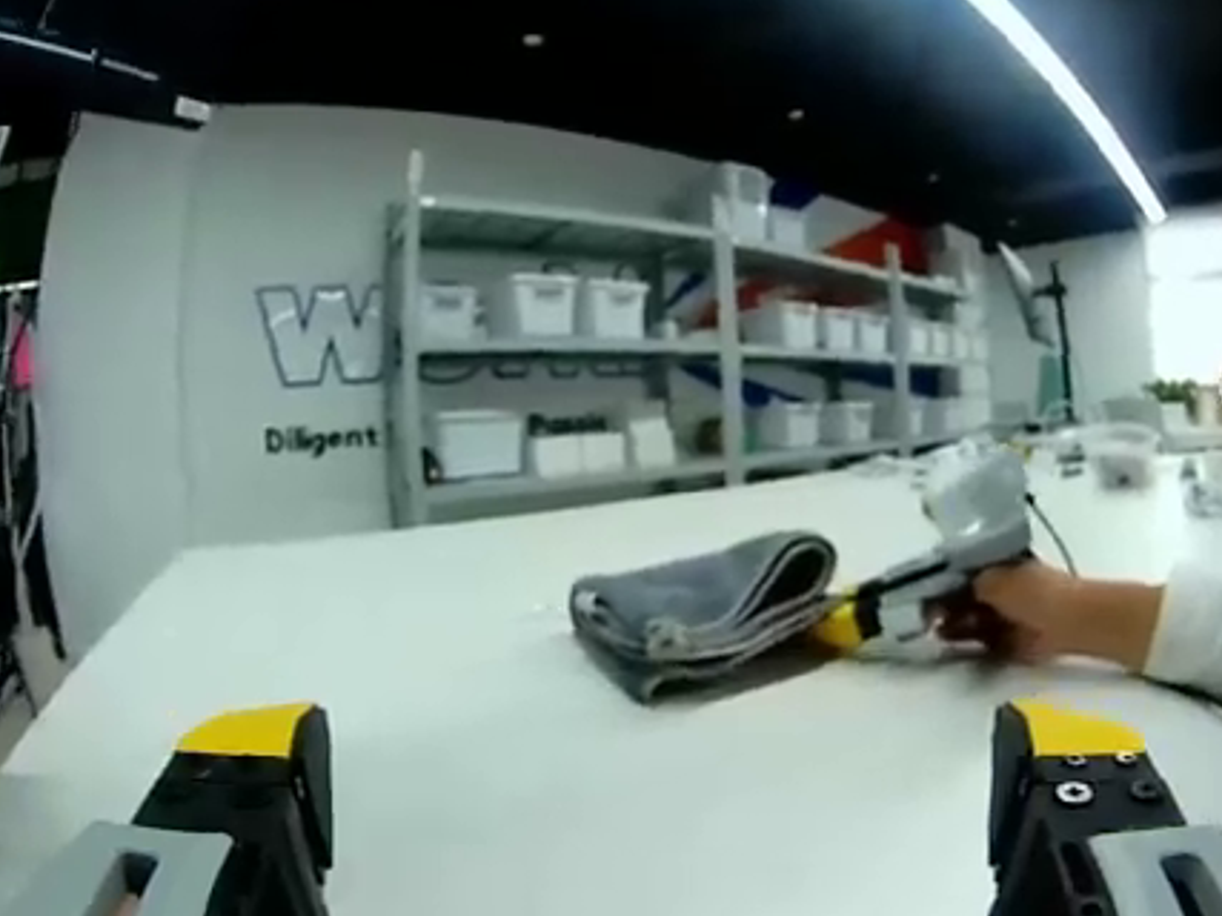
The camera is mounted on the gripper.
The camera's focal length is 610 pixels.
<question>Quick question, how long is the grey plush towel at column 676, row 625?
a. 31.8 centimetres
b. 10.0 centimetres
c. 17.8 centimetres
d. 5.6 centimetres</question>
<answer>c</answer>
